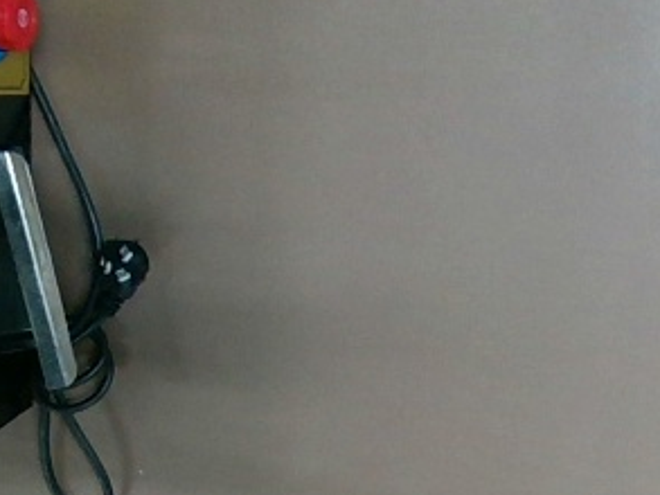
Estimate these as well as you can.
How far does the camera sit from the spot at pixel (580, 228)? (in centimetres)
57.7 centimetres
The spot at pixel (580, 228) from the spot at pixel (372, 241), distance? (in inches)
5.6 inches
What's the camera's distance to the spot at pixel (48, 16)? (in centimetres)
61.4 centimetres
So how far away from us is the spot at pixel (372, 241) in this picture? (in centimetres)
60.5 centimetres
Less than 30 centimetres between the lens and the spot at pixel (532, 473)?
no
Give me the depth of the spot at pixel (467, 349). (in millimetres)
608 millimetres
